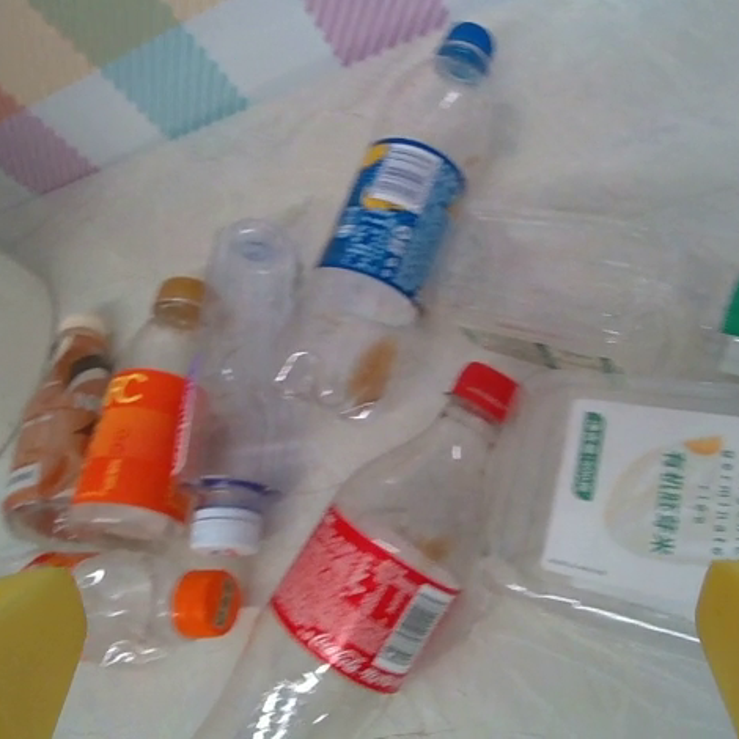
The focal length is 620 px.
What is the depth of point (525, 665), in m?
0.239
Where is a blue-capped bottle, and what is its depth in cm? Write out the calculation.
Location: (428, 148)
Edges: (348, 195), (446, 236)
Size in pixels = √((446 - 348)² + (236 - 195)²) = 106 px
Actual size ≈ 5.2 cm
Distance from the camera = focal length × actual size / size in pixels = 620 × 5.2 / 106 = 30.4 cm
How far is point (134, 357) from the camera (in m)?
0.346
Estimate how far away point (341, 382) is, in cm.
28.4
